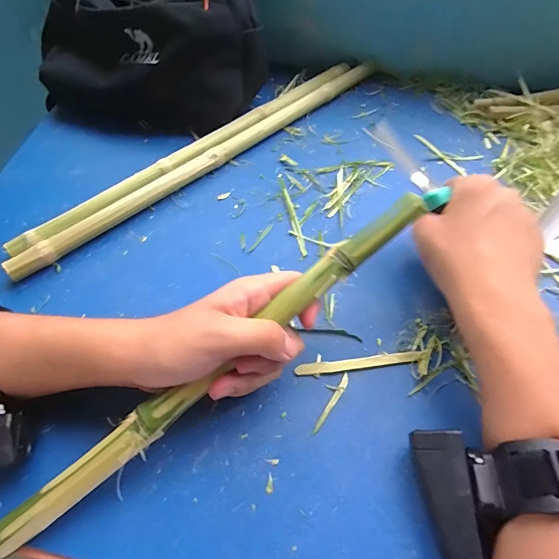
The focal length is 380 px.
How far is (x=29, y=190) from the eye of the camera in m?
0.403

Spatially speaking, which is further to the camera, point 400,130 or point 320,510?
point 400,130

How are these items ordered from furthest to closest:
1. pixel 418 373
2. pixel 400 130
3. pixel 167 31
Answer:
pixel 400 130, pixel 167 31, pixel 418 373

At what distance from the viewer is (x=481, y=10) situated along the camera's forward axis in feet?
1.528

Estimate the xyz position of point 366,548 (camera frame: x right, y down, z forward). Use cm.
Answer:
(5.4, 16.8, 24.8)

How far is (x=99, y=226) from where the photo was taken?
36.5 centimetres

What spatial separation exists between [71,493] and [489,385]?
268 millimetres

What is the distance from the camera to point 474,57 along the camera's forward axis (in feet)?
1.663

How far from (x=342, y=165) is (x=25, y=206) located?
1.139 feet

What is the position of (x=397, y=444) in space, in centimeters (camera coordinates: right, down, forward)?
(8.4, 11.7, 28.2)

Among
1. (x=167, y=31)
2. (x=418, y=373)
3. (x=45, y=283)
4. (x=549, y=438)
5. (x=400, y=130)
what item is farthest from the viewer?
(x=400, y=130)

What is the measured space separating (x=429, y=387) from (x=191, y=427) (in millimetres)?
184

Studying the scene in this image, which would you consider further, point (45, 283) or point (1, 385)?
point (45, 283)

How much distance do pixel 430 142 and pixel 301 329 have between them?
0.301 metres

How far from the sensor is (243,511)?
256 mm

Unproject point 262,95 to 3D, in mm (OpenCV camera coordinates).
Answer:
(-24, -247, 503)

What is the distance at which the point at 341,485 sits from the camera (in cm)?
26.4

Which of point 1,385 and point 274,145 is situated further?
point 274,145

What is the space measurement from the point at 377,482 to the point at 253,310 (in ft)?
0.469

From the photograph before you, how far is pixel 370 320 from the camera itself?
0.336 meters

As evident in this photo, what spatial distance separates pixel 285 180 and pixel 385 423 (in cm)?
26.4

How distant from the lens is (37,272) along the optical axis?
13.56 inches

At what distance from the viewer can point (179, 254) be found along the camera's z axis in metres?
0.364
